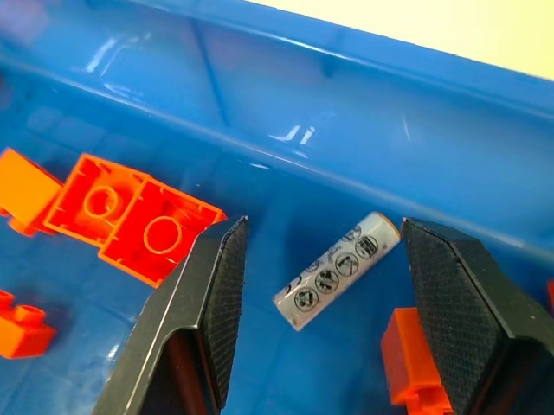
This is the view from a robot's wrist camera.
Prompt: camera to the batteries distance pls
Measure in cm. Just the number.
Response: 12.6

